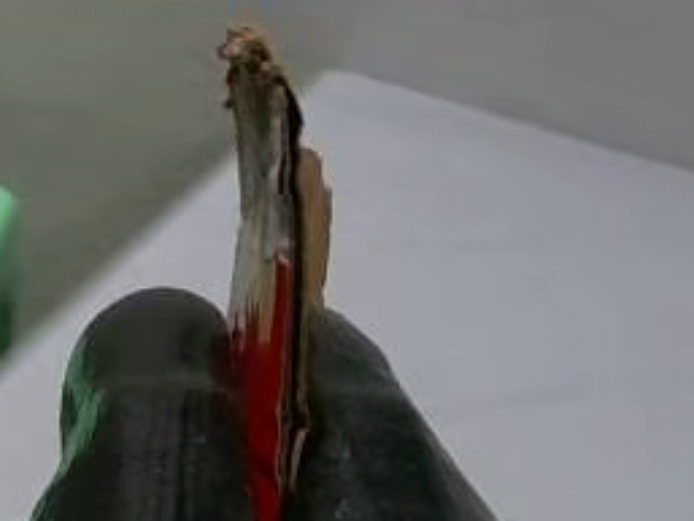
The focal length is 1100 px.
Measured from the camera, the closer of the spot at column 428, row 28 and the spot at column 201, row 441 is the spot at column 201, row 441.
Seen from the camera, the spot at column 573, row 130 lies at a depth of 87.1 centimetres.
Comparing the spot at column 303, row 346 with the spot at column 671, row 398, the object at greater depth is the spot at column 671, row 398.
The spot at column 428, row 28 and the spot at column 573, row 130 sit about 13.7 centimetres from each other.
Between the spot at column 544, row 74 and the spot at column 311, row 179, the nearer to the camera turns out to be the spot at column 311, row 179.
